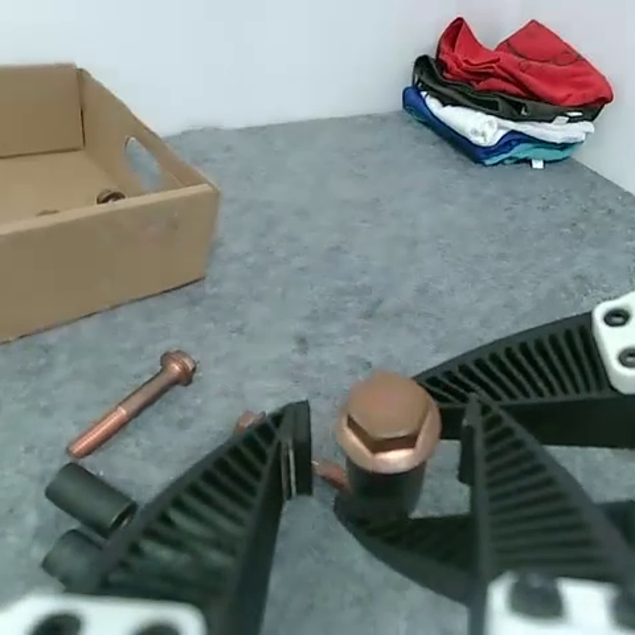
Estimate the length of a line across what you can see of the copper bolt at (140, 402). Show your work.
Physical span ≈ 6.9 cm
Endpoints: (85, 456), (189, 356)
Span in the image = sqrt((189 - 85)^2 + (456 - 356)^2) = 144 px
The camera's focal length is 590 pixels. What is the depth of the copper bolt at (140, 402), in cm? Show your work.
Distance from the camera = focal length * physical span / span in the image = 590 * 6.9 / 144 = 28.3 cm
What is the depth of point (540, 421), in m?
0.14
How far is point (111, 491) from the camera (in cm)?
25.1
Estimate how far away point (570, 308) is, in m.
0.46
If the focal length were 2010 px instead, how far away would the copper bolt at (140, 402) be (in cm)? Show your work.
Distance from the camera = focal length * physical span / span in the image = 2010 * 6.9 / 144 = 96.3 cm
